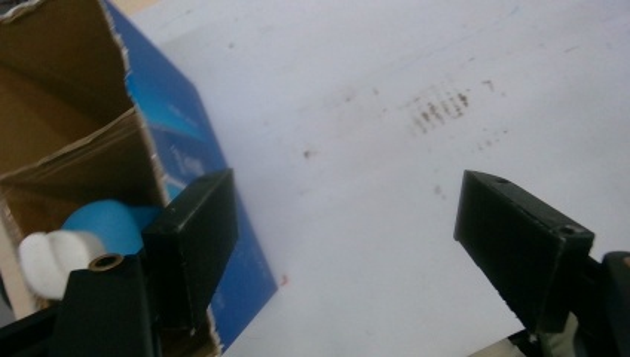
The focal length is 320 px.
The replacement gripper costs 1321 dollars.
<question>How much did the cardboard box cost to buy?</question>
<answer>Can't tell from the photo</answer>
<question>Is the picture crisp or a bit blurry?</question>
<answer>A bit blurry</answer>
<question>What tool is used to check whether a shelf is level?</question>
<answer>A spirit level</answer>
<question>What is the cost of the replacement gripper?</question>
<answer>The replacement gripper costs 1321 dollars.</answer>
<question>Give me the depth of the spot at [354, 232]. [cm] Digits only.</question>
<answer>33.7</answer>
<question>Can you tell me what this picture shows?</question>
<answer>Two black gripper fingers are held over a scuffed white surface, next to an open cardboard box with a blue outside and some white and blue items inside.</answer>
